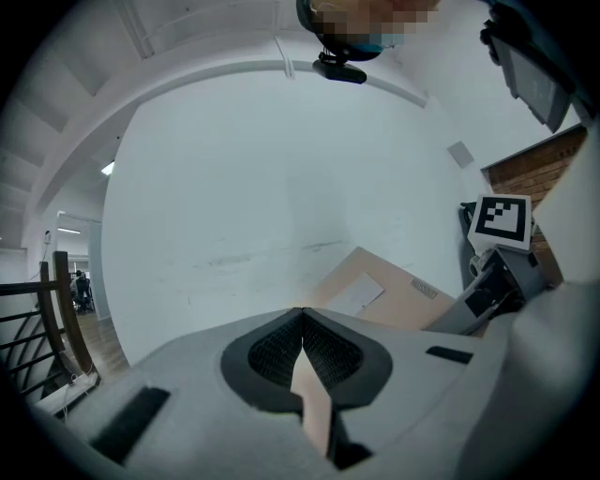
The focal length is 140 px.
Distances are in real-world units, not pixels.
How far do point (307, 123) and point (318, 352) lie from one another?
0.728m

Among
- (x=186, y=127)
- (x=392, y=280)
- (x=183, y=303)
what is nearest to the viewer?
(x=392, y=280)

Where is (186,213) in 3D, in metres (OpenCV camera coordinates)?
(-0.388, -0.090, 0.403)

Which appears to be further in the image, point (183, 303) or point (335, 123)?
point (335, 123)

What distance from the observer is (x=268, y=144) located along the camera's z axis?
475 mm

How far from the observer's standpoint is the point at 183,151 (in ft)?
1.375

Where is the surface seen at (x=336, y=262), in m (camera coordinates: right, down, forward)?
(0.122, 0.079, 0.465)

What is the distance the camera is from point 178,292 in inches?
14.69

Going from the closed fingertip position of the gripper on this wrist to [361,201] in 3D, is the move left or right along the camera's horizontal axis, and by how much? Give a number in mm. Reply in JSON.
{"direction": "right", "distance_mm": 226}

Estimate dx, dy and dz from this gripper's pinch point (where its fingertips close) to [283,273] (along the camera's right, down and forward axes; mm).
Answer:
(-59, 53, 325)

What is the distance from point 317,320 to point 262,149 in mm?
567

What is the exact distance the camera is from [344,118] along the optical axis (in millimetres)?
552

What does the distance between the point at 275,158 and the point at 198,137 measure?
1.169 feet

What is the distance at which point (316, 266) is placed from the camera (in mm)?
453

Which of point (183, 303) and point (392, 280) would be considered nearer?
point (392, 280)

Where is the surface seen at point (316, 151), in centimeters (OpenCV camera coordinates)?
(6.4, -34.7, 50.2)

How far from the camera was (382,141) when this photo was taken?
1.877ft

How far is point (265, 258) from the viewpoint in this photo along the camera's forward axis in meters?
0.431

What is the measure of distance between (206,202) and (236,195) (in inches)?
4.21

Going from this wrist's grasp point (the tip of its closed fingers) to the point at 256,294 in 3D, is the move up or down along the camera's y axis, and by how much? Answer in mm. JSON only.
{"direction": "down", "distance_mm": 120}

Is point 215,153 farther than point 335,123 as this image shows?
No

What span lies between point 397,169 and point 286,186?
1.787 feet

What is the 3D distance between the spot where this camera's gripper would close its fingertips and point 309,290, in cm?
35.1

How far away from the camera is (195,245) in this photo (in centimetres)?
39.9

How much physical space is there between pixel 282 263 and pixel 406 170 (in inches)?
29.28

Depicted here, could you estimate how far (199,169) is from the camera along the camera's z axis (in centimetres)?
42.4

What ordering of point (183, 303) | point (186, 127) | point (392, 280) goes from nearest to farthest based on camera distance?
1. point (392, 280)
2. point (183, 303)
3. point (186, 127)
